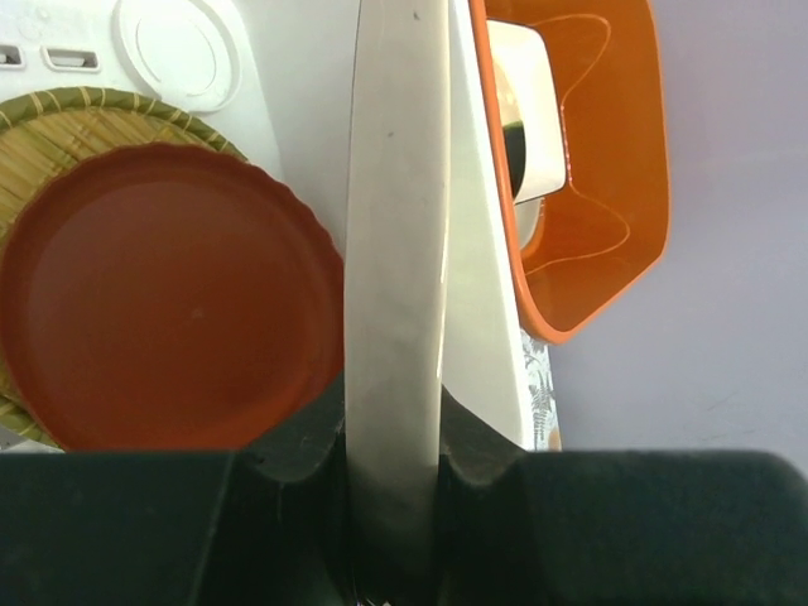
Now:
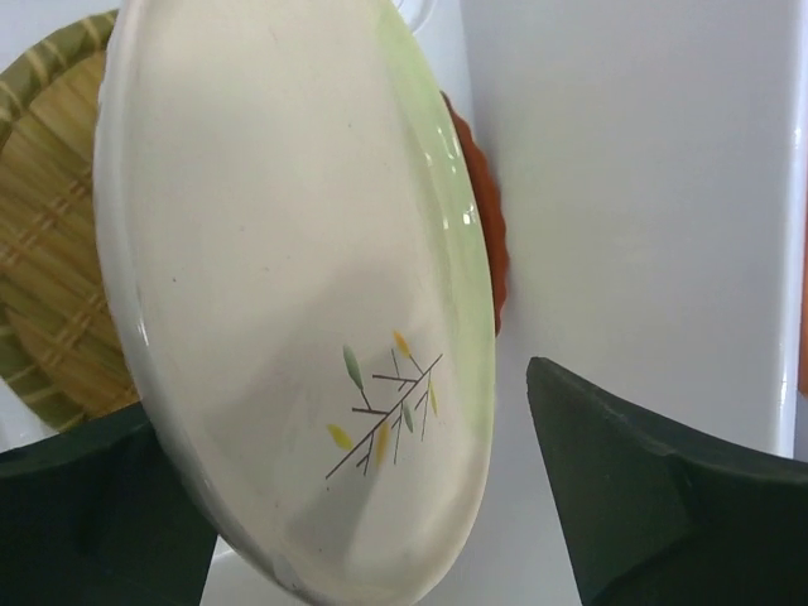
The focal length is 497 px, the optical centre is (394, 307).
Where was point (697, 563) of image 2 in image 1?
on the gripper
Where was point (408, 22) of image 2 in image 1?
[221, 95]
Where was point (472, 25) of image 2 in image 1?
[273, 99]
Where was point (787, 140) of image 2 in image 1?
[481, 174]
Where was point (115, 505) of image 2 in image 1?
on the gripper
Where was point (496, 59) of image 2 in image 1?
[295, 124]
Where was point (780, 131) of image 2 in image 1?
[477, 169]
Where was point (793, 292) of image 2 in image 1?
[504, 265]
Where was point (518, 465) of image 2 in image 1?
hidden
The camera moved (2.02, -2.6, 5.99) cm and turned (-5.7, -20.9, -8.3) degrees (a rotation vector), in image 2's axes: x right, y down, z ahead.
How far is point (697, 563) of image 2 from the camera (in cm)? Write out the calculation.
Match in image 1: it moves with the camera, so can't triangulate
Depth ≈ 6.8 cm
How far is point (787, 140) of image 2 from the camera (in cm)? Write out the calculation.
Match in image 1: (481, 174)
Lens distortion: small
Without the rotation = (481, 174) rotated by (5.7, 20.9, 8.3) degrees = (725, 125)
Parallax in x = 725 − 787 = -62 px
Pixels from centre = 725 − 394 = 331 px
Depth = (focal length × move right − pixels from centre × move ahead) ÷ parallax = (497 × 2.02 − 331 × 5.99) ÷ (-62) = (1003.94 − 1982.69) ÷ (-62) = -978.75 ÷ (-62) = 15.8 cm
